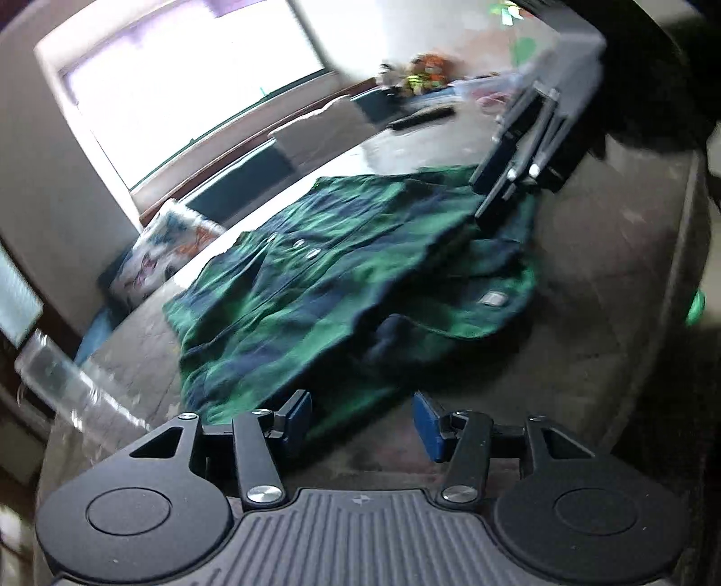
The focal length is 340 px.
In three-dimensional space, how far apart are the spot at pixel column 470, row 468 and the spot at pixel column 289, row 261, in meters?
approximately 0.337 m
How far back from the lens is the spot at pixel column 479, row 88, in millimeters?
approximately 1332 mm
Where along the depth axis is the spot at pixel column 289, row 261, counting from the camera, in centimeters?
approximately 37.3 cm
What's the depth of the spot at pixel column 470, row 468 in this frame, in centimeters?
approximately 7.1 cm
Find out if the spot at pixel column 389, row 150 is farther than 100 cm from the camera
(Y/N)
N
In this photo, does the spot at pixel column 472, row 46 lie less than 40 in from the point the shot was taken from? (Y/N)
N
